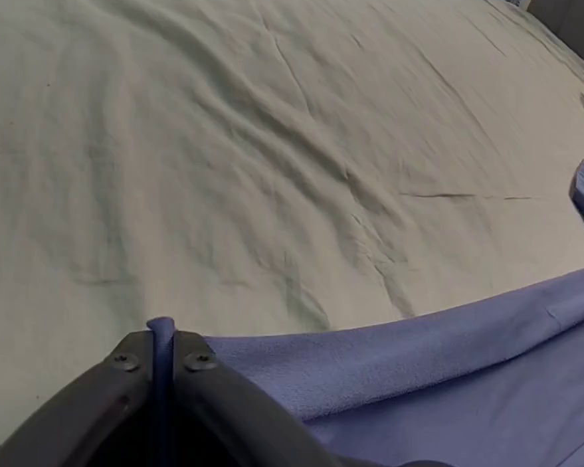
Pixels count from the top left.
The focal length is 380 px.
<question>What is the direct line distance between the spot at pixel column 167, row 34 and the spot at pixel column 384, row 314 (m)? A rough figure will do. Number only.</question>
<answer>0.29</answer>
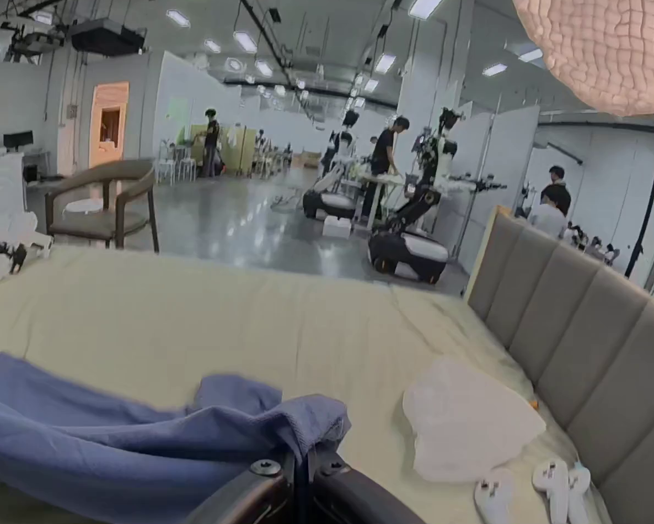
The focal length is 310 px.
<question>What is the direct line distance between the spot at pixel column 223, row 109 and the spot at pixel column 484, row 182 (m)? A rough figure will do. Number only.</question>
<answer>6.68</answer>
